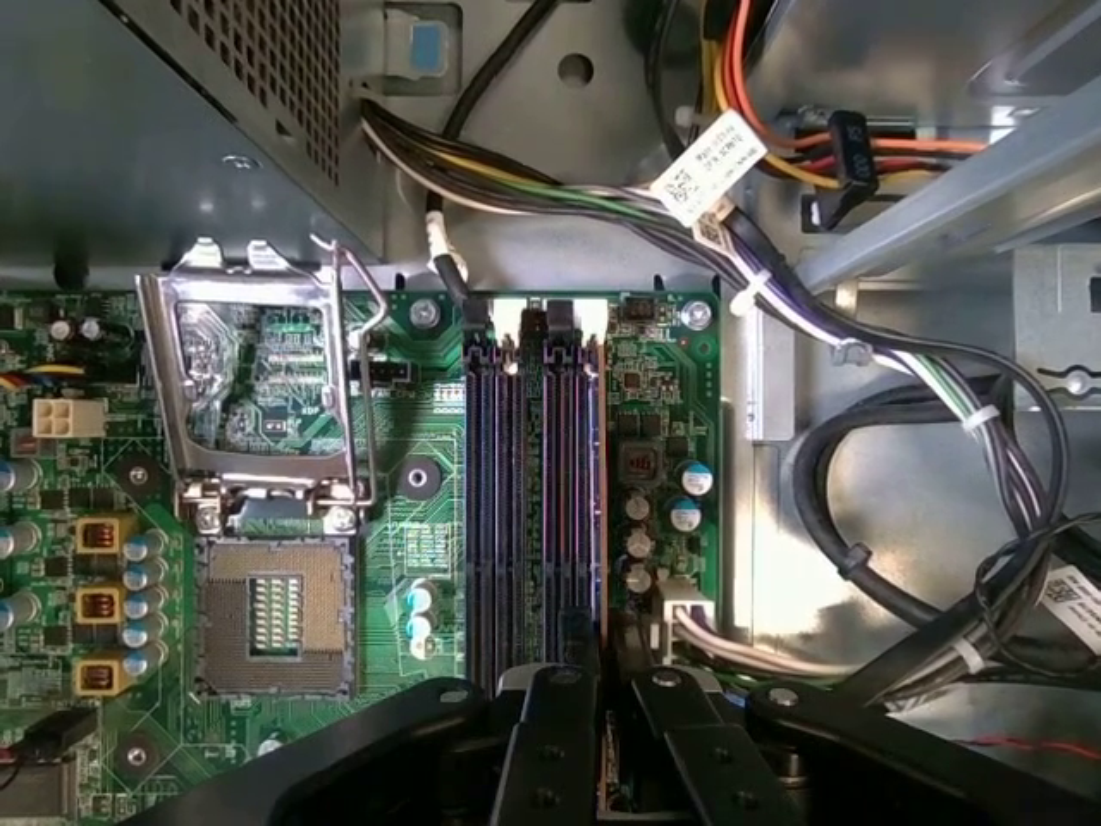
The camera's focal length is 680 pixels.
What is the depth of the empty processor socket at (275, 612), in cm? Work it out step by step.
Physical span ≈ 4.1 cm
Edges: (275, 542), (275, 694)
Span in the image = 694 - 542 = 152 px
Depth = focal length · physical span / span in the image = 680 · 4.1 / 152 = 18.3 cm
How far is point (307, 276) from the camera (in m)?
0.154
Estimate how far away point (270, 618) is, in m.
0.181
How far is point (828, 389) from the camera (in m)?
0.194
